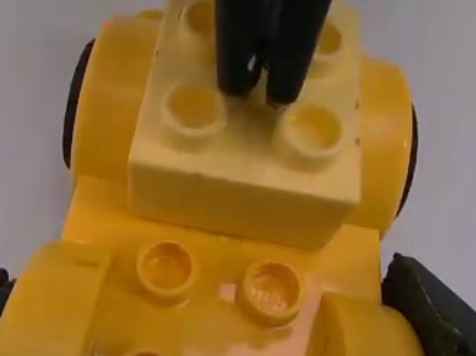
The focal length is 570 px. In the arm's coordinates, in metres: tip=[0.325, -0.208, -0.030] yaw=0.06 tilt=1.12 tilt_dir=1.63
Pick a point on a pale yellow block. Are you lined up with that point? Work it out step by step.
Pale yellow block: at (245, 191)
Going straight down, the gripper lands at: (174, 300)
Offset right in the image ≈ 0.011 m
Offset up in the image ≈ 0.008 m
Image right, in the arm's axes = (cos(yaw), sin(yaw)) = (cos(0.06), sin(0.06)) = (0.998, 0.060)
Image up, in the arm's axes = (-sin(yaw), cos(yaw)) = (-0.060, 0.998)
Move = offset right · image right + offset up · image up = 0.011 · (0.998, 0.060) + 0.008 · (-0.060, 0.998) = (0.010, 0.009) m
Target = tip + move = (0.325, -0.208) + (0.010, 0.009) = (0.335, -0.199) m
Length of the move = √(0.010² + 0.009²) = 0.013 m
Lined up (within 0.02 m)? 0.013 < 0.02, so yes
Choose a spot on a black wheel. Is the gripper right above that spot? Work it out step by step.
Black wheel: at (71, 122)
Going straight down, the gripper lands at: (174, 300)
Offset right in the image ≈ -0.018 m
Offset up in the image ≈ 0.028 m
Image right, in the arm's axes = (cos(yaw), sin(yaw)) = (cos(0.06), sin(0.06)) = (0.998, 0.060)
Image up, in the arm's axes = (-sin(yaw), cos(yaw)) = (-0.060, 0.998)
Move = offset right · image right + offset up · image up = -0.018 · (0.998, 0.060) + 0.028 · (-0.060, 0.998) = (-0.020, 0.027) m
Target = tip + move = (0.325, -0.208) + (-0.020, 0.027) = (0.305, -0.181) m
Length of the move = √((-0.020)² + 0.027²) = 0.034 m
Lined up (within 0.02 m)? 0.034 ≥ 0.02, so no
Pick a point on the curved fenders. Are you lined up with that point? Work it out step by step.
Curved fenders: at (45, 329)
Going straight down, the gripper lands at: (174, 300)
Offset right in the image ≈ -0.016 m
Offset up in the image ≈ -0.011 m
Image right, in the arm's axes = (cos(yaw), sin(yaw)) = (cos(0.06), sin(0.06)) = (0.998, 0.060)
Image up, in the arm's axes = (-sin(yaw), cos(yaw)) = (-0.060, 0.998)
Move = offset right · image right + offset up · image up = -0.016 · (0.998, 0.060) + (-0.011) · (-0.060, 0.998) = (-0.015, -0.012) m
Target = tip + move = (0.325, -0.208) + (-0.015, -0.012) = (0.310, -0.220) m
Length of the move = √((-0.015)² + (-0.012)²) = 0.019 m
Lined up (within 0.02 m)? 0.019 < 0.02, so yes
